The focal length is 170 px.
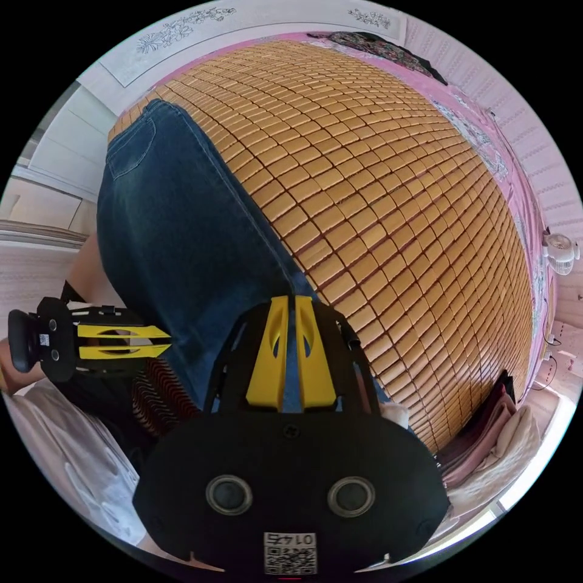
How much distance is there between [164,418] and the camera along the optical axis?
0.307 m

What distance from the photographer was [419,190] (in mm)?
197

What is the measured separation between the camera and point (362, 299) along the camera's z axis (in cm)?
20.4

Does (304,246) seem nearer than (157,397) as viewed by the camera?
Yes

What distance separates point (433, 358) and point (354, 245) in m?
0.221

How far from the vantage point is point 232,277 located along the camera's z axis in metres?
0.185

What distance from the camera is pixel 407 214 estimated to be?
0.200 m

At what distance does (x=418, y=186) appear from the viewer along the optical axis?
0.197m

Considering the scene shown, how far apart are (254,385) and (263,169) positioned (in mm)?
250

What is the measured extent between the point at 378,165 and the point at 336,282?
0.199 m

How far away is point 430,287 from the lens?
8.05 inches

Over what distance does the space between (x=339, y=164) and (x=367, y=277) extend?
0.547 ft

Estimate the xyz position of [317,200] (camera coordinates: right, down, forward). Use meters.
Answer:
(0.031, -0.123, 0.197)

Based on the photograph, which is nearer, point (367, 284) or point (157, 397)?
point (367, 284)

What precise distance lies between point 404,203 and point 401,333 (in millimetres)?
191

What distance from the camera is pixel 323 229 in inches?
7.85

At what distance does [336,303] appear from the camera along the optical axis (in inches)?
8.05

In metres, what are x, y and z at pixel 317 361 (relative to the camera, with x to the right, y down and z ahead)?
(0.011, 0.029, 0.073)

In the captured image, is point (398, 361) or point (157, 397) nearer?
point (398, 361)

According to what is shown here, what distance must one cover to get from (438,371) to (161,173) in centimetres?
57.2

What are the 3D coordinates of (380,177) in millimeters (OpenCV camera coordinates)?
(130, -178, 197)
